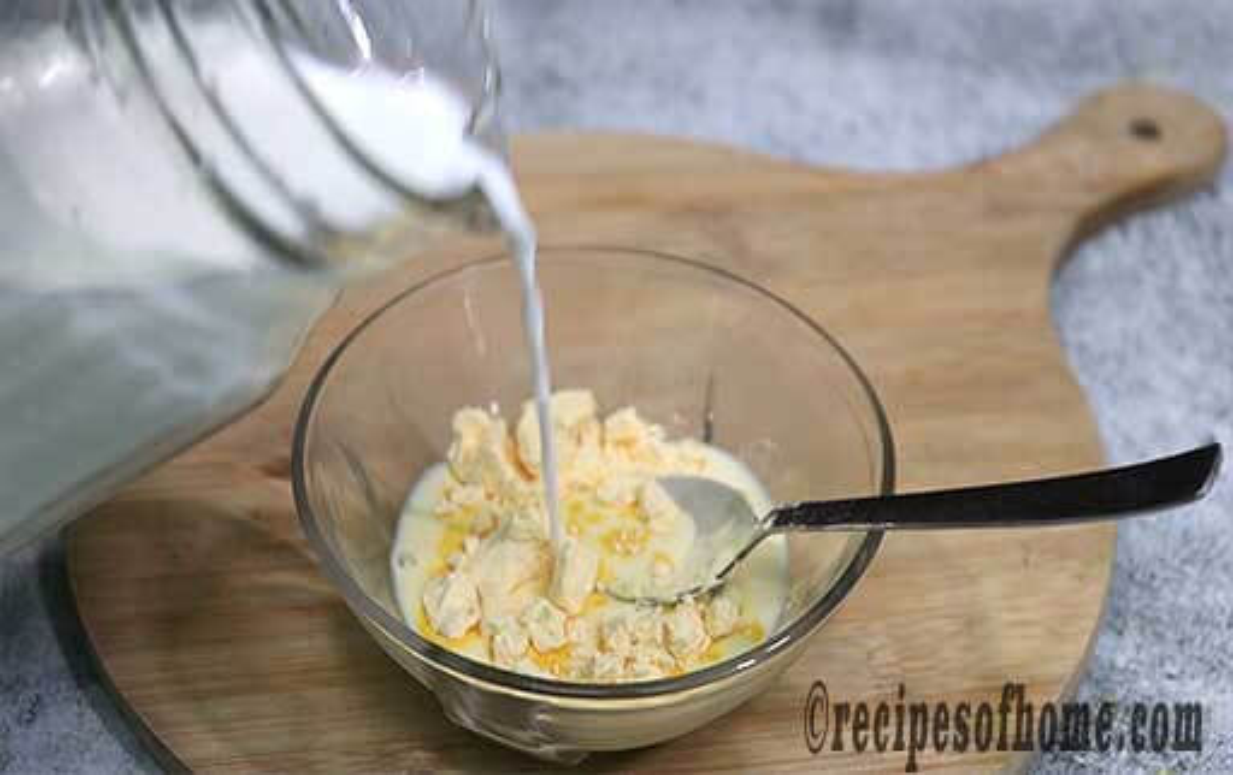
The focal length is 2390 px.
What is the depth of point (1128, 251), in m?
0.787
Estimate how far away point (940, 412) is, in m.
0.686
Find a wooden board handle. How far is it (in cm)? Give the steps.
Position in the image: (1116, 155)
Edge pixels: (998, 188), (1222, 126)
Size in the image = sqrt((1222 - 998)**2 + (188 - 126)**2) = 232 px
Physical size ~ 7.6 cm
Distance = focal length * physical size / size in the image = 2390 * 7.6 / 232 = 78.3 cm
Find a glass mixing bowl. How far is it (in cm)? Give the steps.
Position in the image: (627, 359)
Edge pixels: (295, 475), (887, 436)
Size in the image = sqrt((887 - 295)**2 + (475 - 436)**2) = 593 px
Physical size ~ 16.4 cm
Distance = focal length * physical size / size in the image = 2390 * 16.4 / 593 = 66.1 cm
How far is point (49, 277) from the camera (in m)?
0.493
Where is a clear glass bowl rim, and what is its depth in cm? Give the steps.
Position in the image: (571, 687)
Edge pixels: (297, 504), (880, 533)
Size in the image = sqrt((880 - 297)**2 + (533 - 504)**2) = 584 px
Physical size ~ 13.8 cm
Distance = focal length * physical size / size in the image = 2390 * 13.8 / 584 = 56.5 cm
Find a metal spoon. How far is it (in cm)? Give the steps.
Position in the image: (918, 511)
Edge pixels: (610, 588), (1217, 468)
Size in the image = sqrt((1217 - 610)**2 + (588 - 468)**2) = 619 px
Physical size ~ 15.0 cm
Distance = focal length * physical size / size in the image = 2390 * 15.0 / 619 = 57.9 cm
